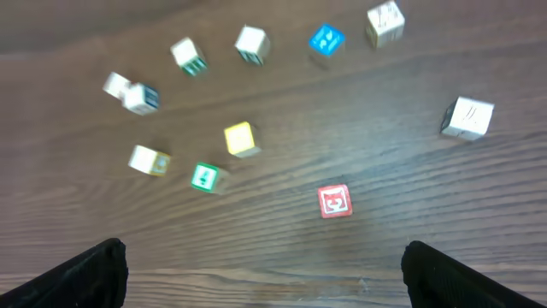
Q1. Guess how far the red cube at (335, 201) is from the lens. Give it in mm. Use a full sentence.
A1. Looking through the camera, the red cube at (335, 201) is about 274 mm away.

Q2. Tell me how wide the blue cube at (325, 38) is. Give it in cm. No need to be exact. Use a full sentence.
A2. The blue cube at (325, 38) has a width of 3 cm.

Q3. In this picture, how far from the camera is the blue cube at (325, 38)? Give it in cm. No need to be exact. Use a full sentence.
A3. The blue cube at (325, 38) lies at roughly 31 cm from the camera.

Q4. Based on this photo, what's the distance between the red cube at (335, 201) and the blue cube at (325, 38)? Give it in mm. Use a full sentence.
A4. As the crow flies, the red cube at (335, 201) to the blue cube at (325, 38) is 179 mm.

